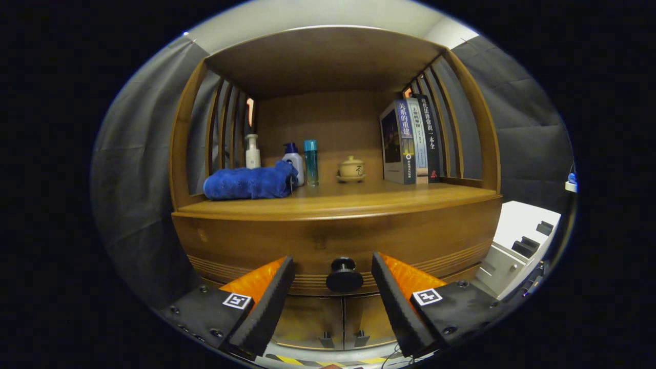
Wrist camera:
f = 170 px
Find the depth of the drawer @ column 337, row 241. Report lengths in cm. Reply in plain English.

About 17.4 centimeters.

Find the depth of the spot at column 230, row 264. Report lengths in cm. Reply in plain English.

About 17.8 centimeters.

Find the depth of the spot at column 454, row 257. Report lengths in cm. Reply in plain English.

About 17.3 centimeters.

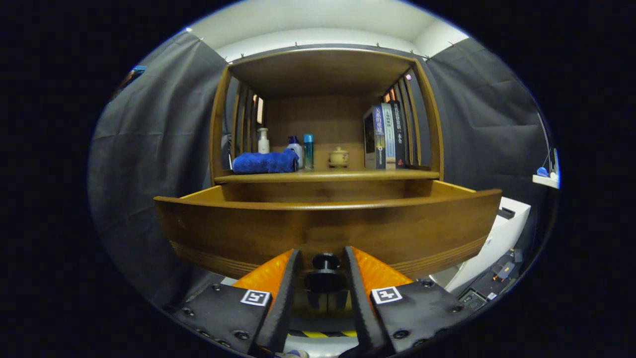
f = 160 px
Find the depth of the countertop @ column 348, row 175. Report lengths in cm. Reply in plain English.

About 32.9 centimeters.

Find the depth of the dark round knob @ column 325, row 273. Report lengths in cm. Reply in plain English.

About 11.0 centimeters.

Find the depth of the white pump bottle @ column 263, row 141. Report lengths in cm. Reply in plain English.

About 61.6 centimeters.

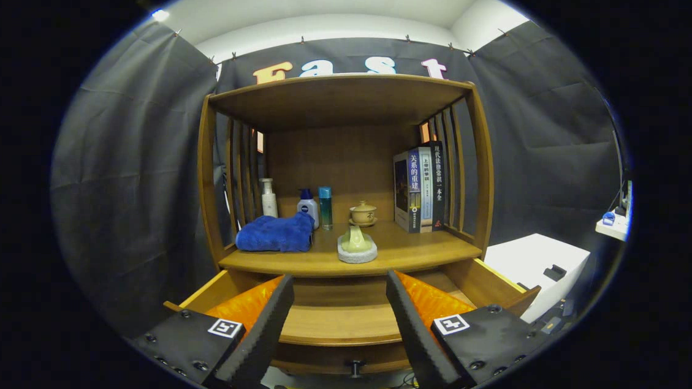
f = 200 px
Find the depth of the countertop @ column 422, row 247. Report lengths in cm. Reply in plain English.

About 41.0 centimeters.

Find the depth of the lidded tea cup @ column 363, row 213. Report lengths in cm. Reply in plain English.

About 62.2 centimeters.

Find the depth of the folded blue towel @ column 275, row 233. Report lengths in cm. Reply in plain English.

About 42.3 centimeters.

